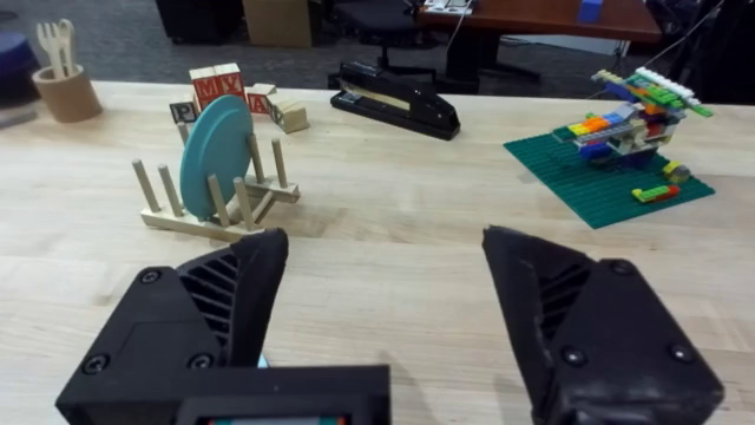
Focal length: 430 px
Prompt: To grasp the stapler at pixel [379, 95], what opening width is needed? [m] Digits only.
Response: 0.058

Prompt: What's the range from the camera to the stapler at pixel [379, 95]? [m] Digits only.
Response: 0.564

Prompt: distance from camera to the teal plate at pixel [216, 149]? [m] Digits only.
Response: 0.359

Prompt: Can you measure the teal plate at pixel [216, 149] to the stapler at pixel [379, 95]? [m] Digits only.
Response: 0.263

